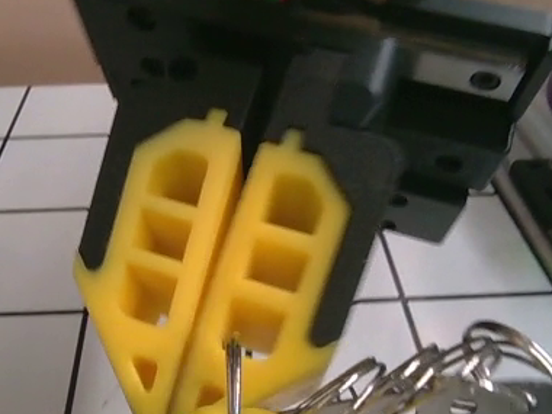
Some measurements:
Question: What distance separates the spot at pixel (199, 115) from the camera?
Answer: Around 11.3 centimeters.

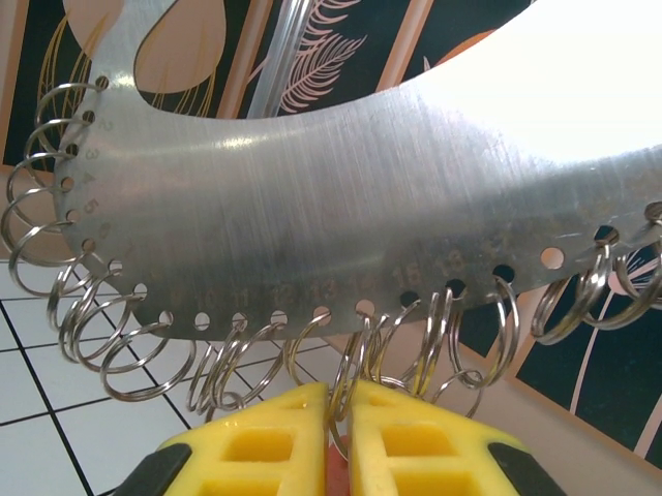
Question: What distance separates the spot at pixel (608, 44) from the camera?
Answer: Around 7.8 centimeters.

